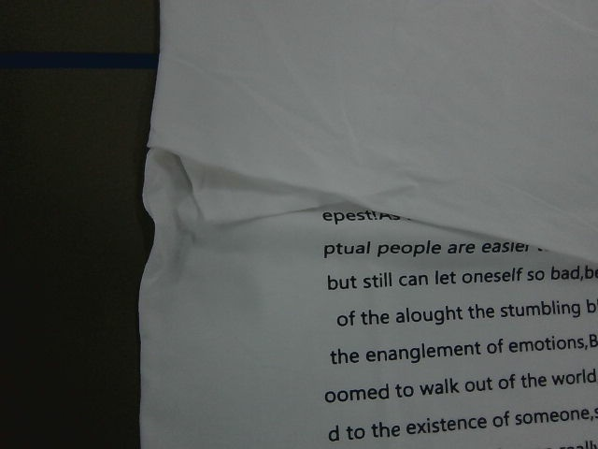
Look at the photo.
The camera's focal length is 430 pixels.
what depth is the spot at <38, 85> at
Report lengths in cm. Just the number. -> 25.7
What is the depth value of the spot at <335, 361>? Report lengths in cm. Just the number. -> 26.0
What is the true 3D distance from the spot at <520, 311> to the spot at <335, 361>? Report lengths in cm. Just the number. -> 12.3
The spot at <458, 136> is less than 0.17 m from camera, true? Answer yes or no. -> no
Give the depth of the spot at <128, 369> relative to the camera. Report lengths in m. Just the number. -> 0.248
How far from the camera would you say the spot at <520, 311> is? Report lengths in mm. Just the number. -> 277
